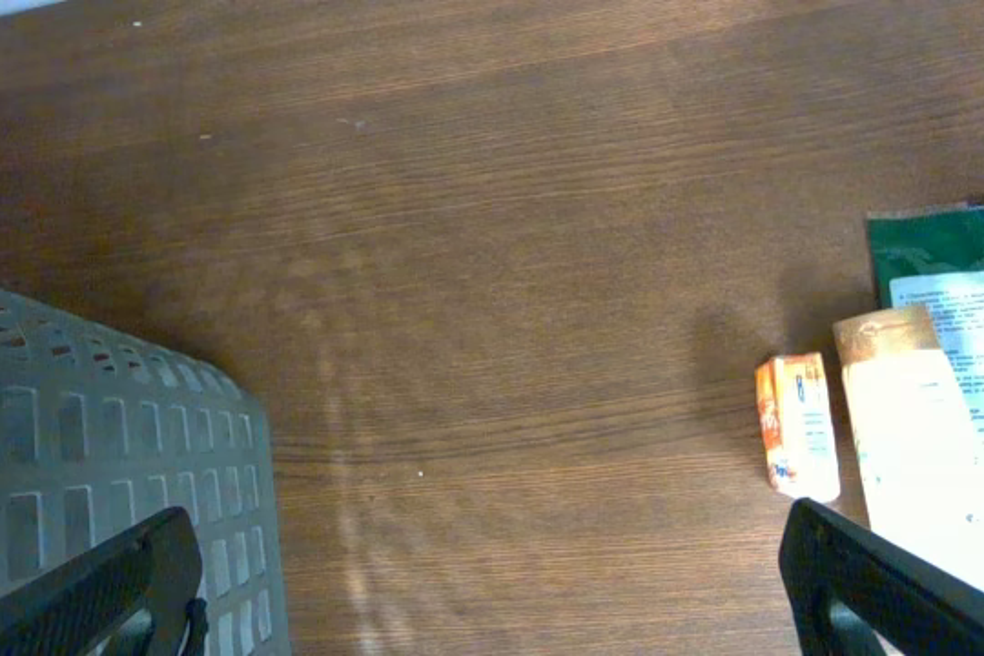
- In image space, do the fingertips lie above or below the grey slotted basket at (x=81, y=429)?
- Below.
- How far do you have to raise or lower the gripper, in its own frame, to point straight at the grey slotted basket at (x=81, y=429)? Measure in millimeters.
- 62 millimeters down.
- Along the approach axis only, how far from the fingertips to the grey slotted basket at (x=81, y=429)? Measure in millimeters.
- About 115 millimeters.
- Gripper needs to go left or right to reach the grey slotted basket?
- Left.
